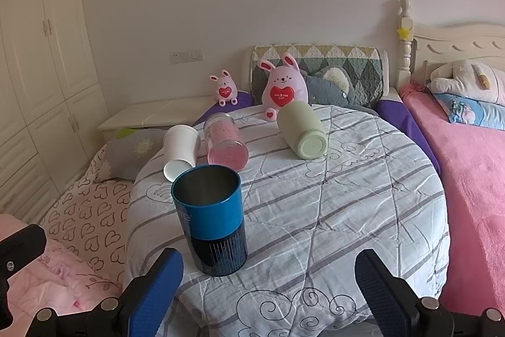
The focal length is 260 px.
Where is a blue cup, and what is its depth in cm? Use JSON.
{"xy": [210, 218], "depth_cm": 21.7}
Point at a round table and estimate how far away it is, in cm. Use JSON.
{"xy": [355, 199], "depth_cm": 34.9}
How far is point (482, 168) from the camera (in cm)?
60.3
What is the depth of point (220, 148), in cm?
40.4
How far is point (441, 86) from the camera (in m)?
0.948
